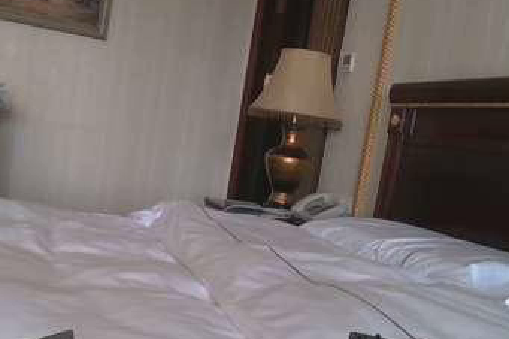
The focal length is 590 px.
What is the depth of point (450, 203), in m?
1.955
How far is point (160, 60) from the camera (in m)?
3.799
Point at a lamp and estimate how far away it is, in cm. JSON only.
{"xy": [296, 96], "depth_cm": 254.7}
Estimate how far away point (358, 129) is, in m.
2.603
